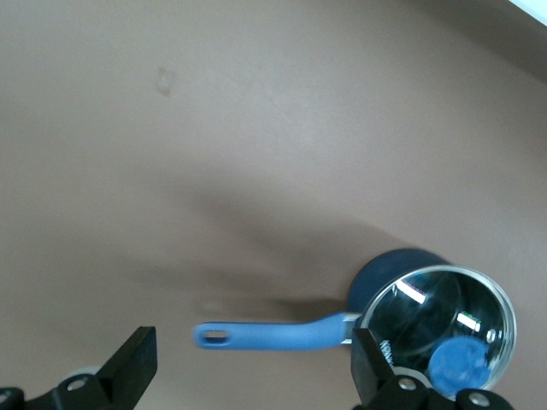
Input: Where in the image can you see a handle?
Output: (273, 334)
